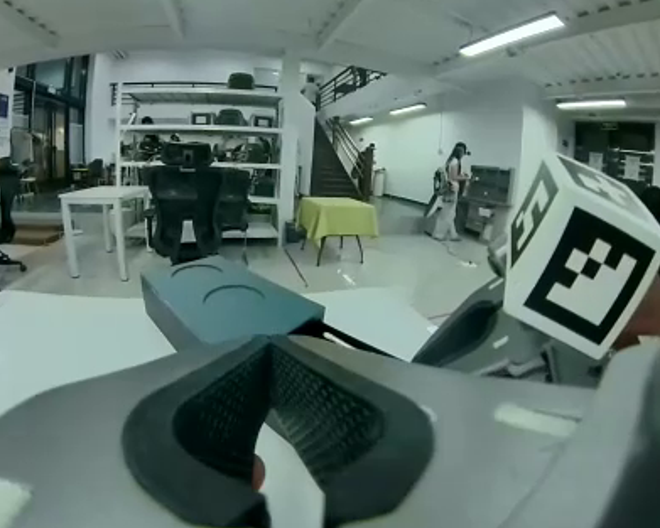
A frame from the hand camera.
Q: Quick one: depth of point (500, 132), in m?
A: Depth: 4.03 meters.
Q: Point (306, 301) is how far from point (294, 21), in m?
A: About 3.64 meters, straight-line.
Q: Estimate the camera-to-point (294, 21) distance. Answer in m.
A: Point (294, 21) sits about 2.30 meters away.
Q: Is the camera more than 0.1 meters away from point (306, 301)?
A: yes
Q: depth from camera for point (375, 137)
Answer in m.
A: Approximately 6.54 meters.
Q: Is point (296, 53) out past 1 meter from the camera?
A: yes
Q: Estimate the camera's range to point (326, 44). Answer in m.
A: That's 2.65 meters.
